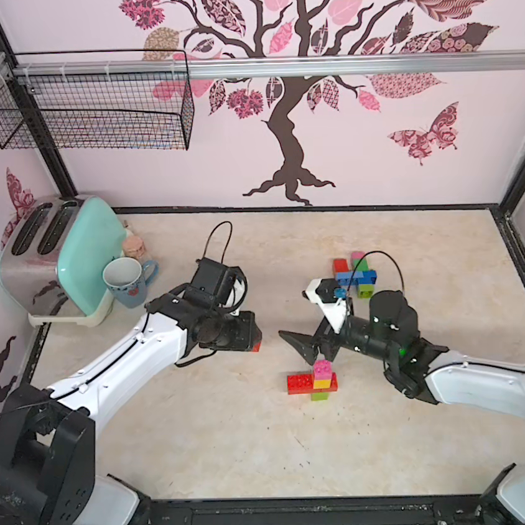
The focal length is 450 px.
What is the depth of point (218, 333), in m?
0.71
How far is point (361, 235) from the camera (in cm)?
117.9
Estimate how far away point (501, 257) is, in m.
1.13
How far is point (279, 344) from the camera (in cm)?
98.2
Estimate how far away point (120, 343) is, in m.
0.54
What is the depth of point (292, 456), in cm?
83.2
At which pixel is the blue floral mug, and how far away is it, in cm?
(125, 275), 100.5 cm
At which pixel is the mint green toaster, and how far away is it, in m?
(77, 237), 0.927 m
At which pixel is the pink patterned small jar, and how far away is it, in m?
(134, 246), 1.015 m
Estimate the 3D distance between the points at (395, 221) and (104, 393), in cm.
92.4
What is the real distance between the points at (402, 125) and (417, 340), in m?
0.61
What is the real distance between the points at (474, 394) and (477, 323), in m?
0.46
